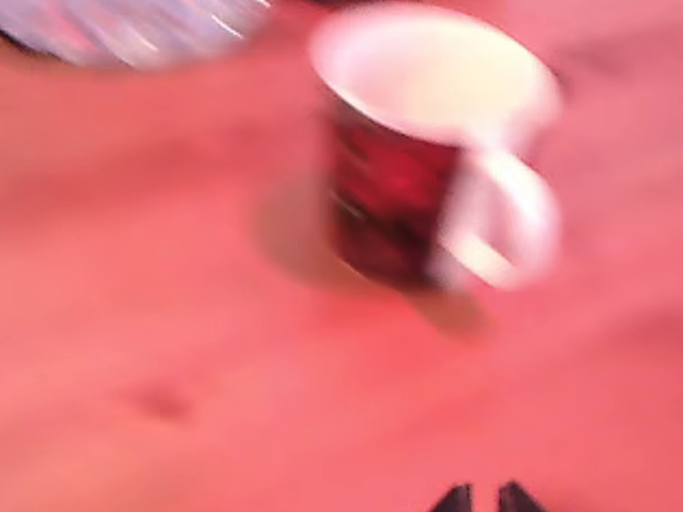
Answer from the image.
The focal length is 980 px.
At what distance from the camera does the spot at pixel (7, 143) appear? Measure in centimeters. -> 42.7
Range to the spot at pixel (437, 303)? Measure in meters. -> 0.373
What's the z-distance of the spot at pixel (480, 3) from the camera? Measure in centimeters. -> 56.5
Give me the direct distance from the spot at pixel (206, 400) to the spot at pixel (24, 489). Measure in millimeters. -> 61
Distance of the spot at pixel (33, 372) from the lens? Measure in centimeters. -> 33.4
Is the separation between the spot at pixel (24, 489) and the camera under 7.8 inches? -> No.
